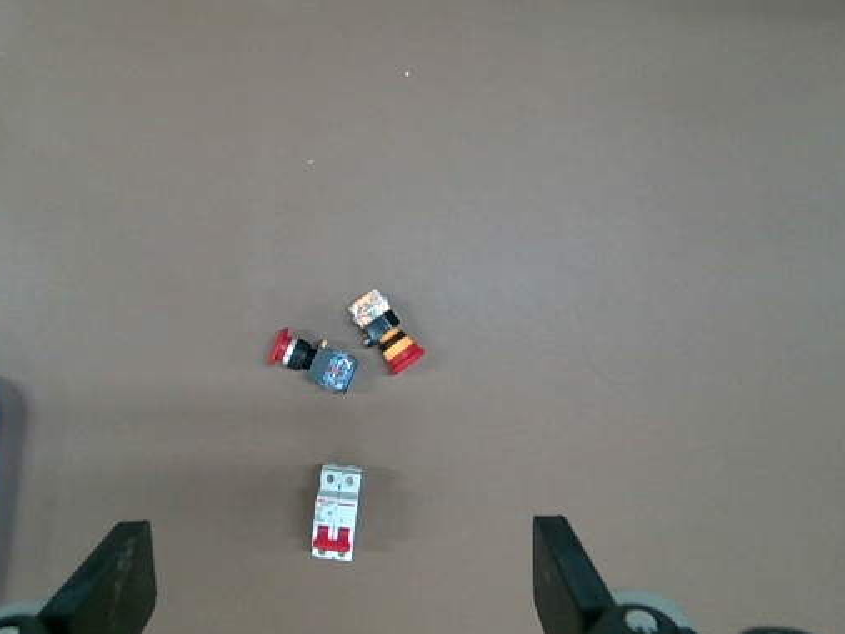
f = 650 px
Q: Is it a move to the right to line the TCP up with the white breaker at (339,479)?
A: no
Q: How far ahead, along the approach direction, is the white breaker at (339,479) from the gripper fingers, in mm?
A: 393 mm ahead.
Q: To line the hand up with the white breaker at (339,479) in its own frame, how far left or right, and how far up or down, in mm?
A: The gripper should go 26 mm to the left and 151 mm down.
